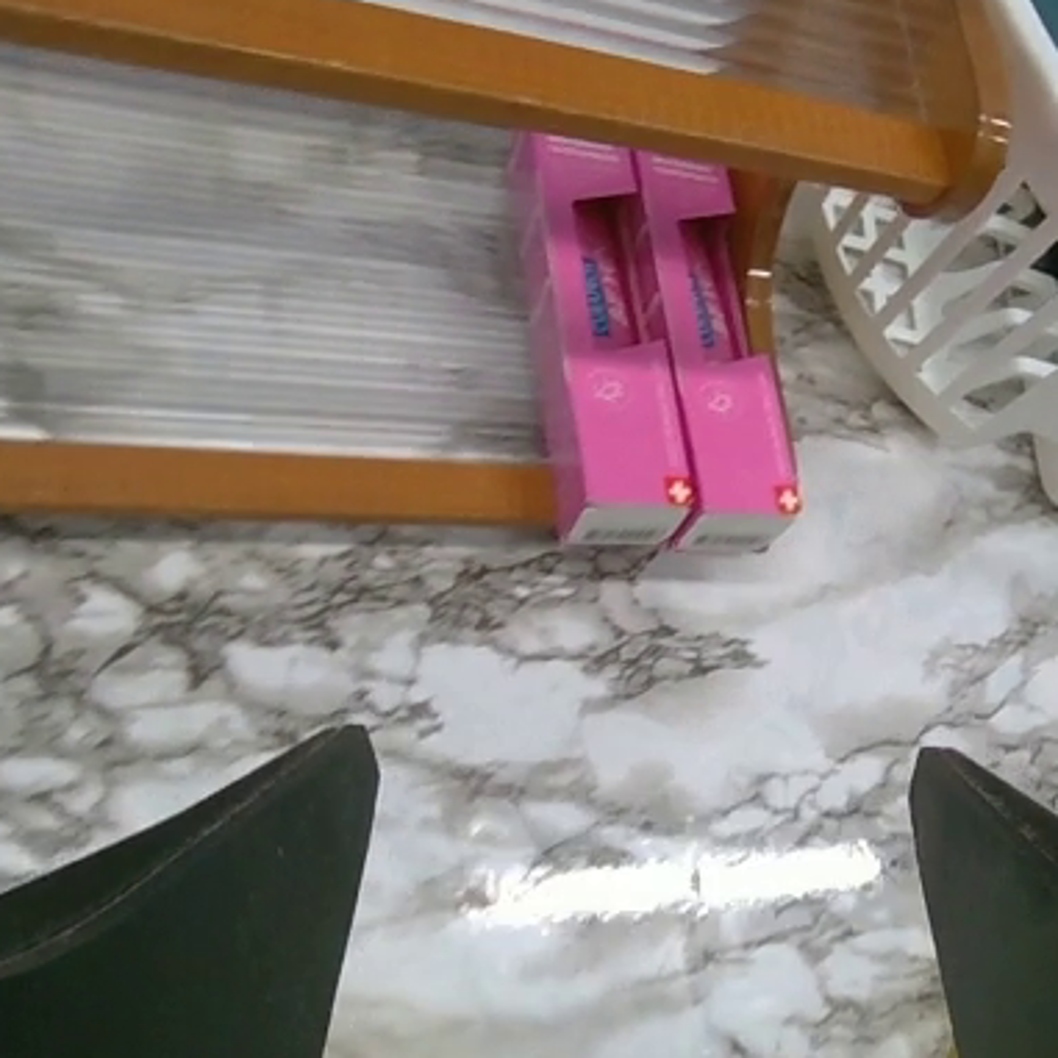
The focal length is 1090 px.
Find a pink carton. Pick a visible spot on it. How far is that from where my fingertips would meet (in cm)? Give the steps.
Where the fingertips would meet: pixel (635, 775), depth ≈ 14.9 cm
Pink carton: pixel (609, 409), depth ≈ 34.7 cm
Forward = object depth - fingertip depth = 34.7 - 14.9 = 19.8 cm
Right of the fingertips ≈ -1.7 cm
Down from the fingertips ≈ -9.2 cm
Total distance = √(forward² + right² + down²) = √(19.8² + (-1.7)² + (-9.2)²) = 21.9 cm
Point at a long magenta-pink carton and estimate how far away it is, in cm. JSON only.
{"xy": [734, 415], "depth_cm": 36.6}
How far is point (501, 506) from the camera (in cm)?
36.0
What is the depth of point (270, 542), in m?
0.351
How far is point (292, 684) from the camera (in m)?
0.339
